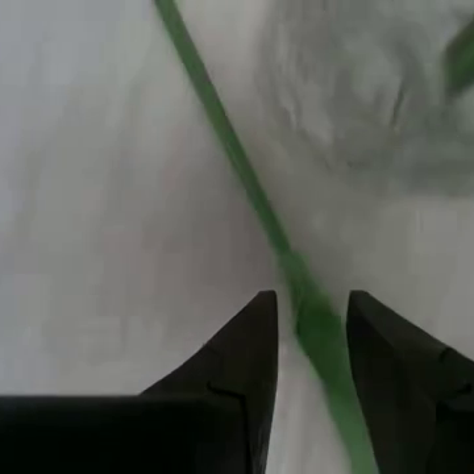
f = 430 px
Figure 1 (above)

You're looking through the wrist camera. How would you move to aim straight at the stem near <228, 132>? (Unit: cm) That's 2.3 centimetres to the left and 4.3 centimetres up.
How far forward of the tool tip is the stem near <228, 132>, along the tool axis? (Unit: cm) 2.3 centimetres or so.
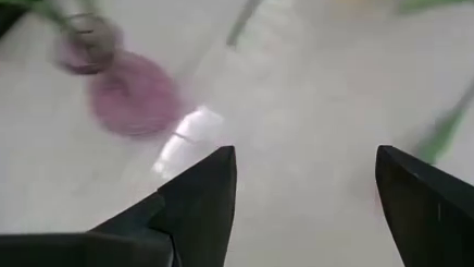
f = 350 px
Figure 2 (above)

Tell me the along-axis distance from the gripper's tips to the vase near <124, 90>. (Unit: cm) It's 21.2 centimetres.
